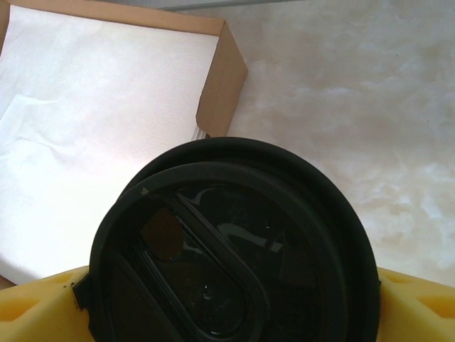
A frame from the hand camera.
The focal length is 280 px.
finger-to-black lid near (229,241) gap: 27 mm.
